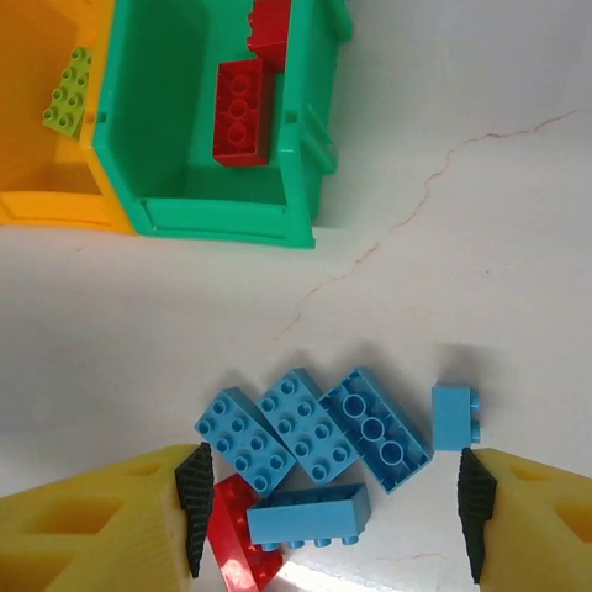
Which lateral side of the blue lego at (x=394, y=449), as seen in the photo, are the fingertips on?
left
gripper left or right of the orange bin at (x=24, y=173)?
right
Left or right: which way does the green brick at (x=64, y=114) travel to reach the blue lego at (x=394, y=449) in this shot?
right
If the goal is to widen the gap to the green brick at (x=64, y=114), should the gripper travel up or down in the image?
down
